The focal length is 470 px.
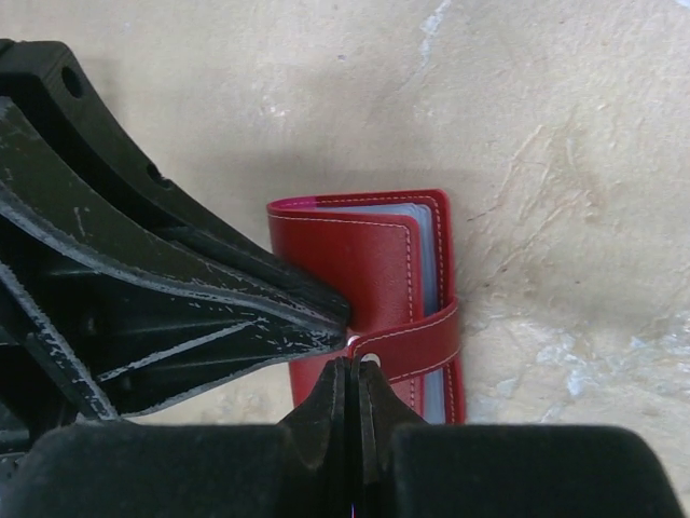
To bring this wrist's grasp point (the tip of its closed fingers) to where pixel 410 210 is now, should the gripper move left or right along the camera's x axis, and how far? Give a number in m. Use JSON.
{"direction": "right", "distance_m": 0.022}

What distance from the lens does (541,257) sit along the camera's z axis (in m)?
0.17

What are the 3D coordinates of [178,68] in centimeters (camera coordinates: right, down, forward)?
(-7.7, -8.8, 21.9)

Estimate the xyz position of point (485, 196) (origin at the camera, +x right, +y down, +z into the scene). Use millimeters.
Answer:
(52, -23, 171)

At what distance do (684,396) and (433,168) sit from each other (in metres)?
0.12

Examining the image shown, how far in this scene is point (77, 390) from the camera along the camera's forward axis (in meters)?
0.14

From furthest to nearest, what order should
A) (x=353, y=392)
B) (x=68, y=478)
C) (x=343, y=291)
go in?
(x=343, y=291) > (x=353, y=392) > (x=68, y=478)

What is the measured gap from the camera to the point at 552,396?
0.18 meters

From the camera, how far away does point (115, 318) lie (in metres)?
0.14

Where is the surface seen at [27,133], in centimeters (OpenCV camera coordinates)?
(-6.8, -2.7, 10.1)

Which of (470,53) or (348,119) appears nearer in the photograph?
(470,53)

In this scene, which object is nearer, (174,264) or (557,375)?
(174,264)

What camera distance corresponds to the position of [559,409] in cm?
17.9

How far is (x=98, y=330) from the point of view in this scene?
137 millimetres

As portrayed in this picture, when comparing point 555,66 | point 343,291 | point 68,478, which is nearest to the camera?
point 68,478

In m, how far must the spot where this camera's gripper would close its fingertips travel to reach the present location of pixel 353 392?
0.03

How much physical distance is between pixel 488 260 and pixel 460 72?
6.9cm

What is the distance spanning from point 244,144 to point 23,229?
0.12m

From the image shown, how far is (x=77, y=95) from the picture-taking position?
12.5cm

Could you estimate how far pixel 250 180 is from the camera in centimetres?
21.7

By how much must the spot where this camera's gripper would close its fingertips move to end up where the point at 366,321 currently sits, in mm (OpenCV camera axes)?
(6, -14, 29)

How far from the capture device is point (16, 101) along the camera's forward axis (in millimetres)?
111

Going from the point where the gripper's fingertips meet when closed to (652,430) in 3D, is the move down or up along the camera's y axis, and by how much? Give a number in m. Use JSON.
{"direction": "down", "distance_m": 0.025}

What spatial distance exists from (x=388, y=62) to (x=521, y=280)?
0.312 feet

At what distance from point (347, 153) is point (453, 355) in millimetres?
90

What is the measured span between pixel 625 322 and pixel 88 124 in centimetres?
17.8
